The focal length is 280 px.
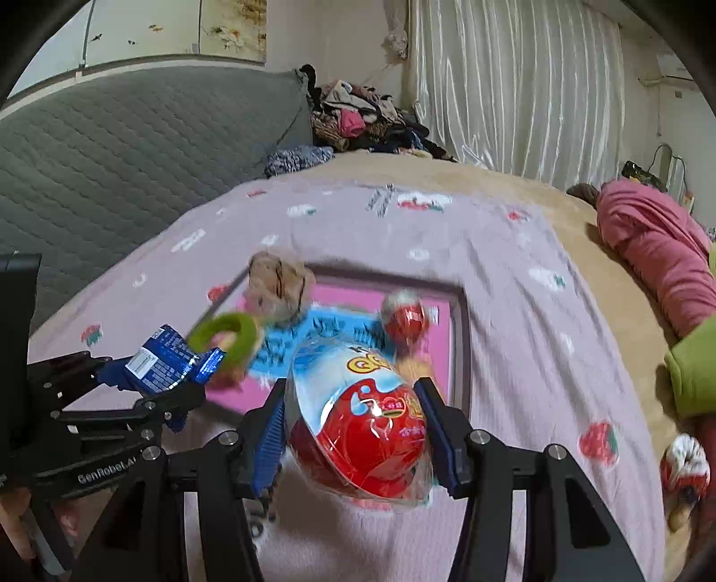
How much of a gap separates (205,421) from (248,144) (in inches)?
43.88

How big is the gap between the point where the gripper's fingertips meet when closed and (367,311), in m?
0.215

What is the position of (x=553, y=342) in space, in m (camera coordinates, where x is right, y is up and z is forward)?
(0.251, -0.037, 0.281)

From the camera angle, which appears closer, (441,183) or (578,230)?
(578,230)

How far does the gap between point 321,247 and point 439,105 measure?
215.8cm

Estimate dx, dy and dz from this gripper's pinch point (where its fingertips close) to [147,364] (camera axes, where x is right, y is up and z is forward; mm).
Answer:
(-147, 1, 21)

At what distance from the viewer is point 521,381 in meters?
0.247

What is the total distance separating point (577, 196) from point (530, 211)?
0.926 m

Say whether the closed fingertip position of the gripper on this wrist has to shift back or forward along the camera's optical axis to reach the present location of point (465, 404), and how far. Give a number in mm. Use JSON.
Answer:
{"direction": "forward", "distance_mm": 87}

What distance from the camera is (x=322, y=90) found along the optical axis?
58.73 inches

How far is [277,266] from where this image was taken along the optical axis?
1.109 feet

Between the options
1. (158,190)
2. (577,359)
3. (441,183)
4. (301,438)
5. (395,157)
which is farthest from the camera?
(395,157)

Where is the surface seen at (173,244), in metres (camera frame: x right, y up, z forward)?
(-0.404, 0.153, 0.501)

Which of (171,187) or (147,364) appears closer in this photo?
(147,364)

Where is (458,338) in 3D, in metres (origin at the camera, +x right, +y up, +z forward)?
(0.115, -0.028, 0.291)

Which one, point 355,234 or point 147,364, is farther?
point 355,234

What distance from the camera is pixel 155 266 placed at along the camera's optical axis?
438 millimetres

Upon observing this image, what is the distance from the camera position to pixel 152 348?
0.160 m

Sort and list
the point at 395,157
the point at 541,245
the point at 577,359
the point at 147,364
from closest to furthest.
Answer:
1. the point at 147,364
2. the point at 577,359
3. the point at 541,245
4. the point at 395,157

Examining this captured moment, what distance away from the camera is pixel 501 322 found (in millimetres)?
314

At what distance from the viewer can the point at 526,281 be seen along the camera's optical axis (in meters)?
0.375

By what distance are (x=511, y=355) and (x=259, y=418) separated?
28.4 centimetres

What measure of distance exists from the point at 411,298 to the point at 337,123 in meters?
1.588

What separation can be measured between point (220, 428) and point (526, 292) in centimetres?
43.1

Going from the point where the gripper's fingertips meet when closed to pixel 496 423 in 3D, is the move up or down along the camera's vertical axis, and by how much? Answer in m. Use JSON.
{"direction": "down", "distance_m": 0.065}

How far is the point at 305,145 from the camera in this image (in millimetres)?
1313

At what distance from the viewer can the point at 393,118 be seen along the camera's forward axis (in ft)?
4.977
